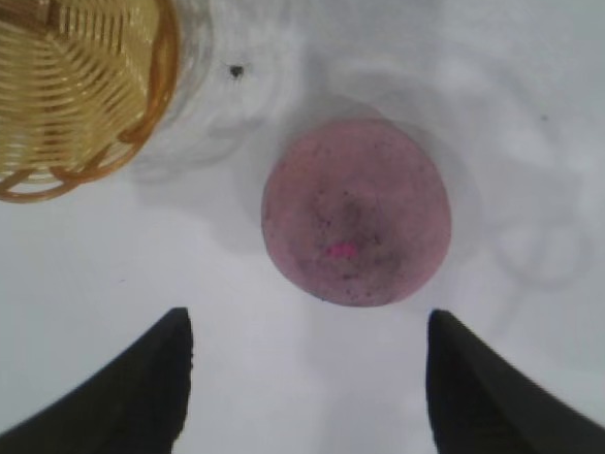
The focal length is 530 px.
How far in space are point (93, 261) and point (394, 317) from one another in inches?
4.95

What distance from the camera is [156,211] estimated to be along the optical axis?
0.686 ft

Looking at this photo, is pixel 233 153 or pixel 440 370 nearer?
pixel 440 370

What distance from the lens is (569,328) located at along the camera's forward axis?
8.33 inches

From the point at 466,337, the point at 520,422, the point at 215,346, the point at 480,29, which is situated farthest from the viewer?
the point at 215,346

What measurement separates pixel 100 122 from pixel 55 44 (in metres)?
0.03

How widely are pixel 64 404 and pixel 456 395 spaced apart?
6.8 cm

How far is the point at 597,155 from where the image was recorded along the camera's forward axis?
185 millimetres

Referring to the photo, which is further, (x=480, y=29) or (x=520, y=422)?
(x=480, y=29)

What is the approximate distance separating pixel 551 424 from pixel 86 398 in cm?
7.0

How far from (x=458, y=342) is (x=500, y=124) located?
0.348 ft

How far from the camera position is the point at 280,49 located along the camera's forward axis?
0.18 metres

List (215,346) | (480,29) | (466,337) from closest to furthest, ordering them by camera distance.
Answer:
(466,337), (480,29), (215,346)

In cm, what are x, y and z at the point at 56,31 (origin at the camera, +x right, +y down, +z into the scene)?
(-8.1, -6.5, 17.6)

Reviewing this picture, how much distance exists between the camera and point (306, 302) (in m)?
0.22

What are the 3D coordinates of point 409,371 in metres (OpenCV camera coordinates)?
(0.045, 0.062, 0.227)

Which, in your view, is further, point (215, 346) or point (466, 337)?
point (215, 346)

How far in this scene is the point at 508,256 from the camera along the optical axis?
20.2 centimetres

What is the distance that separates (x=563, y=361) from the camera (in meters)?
0.22

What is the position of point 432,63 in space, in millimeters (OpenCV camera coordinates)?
(44, -56, 179)

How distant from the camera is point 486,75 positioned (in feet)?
0.59

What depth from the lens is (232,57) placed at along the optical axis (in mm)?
184

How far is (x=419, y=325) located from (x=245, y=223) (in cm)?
8.3
